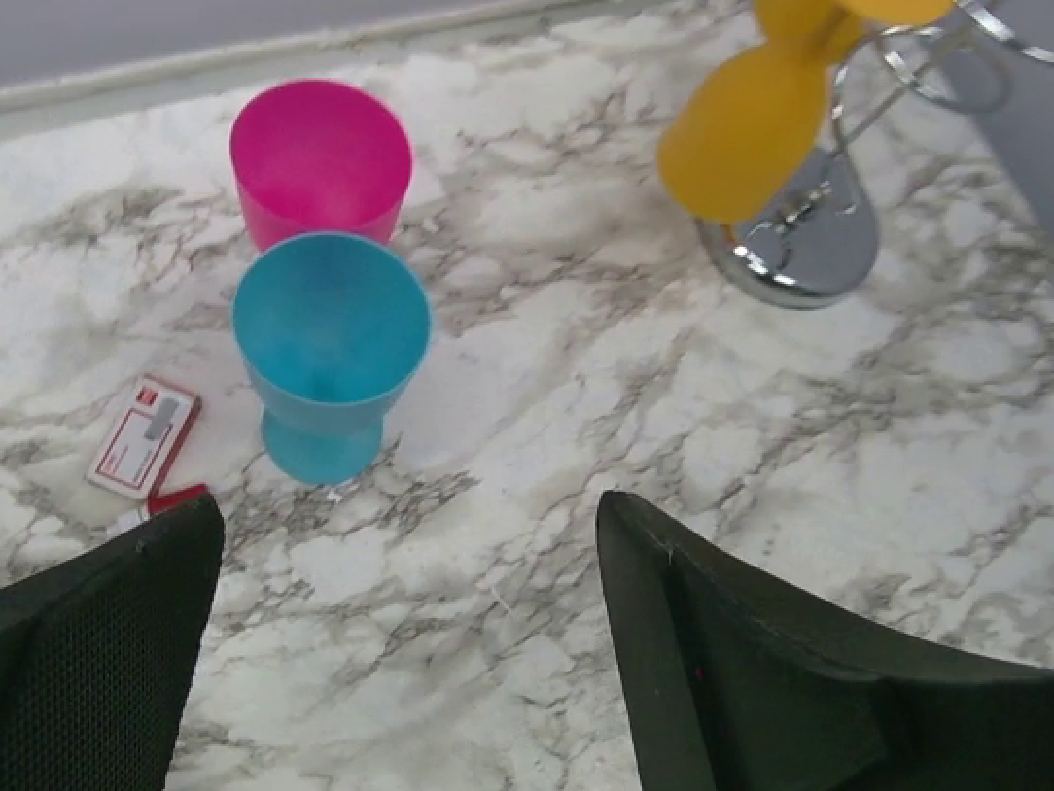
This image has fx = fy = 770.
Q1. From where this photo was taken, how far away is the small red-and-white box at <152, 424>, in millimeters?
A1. About 446 millimeters.

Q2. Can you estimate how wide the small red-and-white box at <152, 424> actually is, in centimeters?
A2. About 4 centimeters.

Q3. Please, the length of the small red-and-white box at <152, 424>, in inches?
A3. About 3 inches.

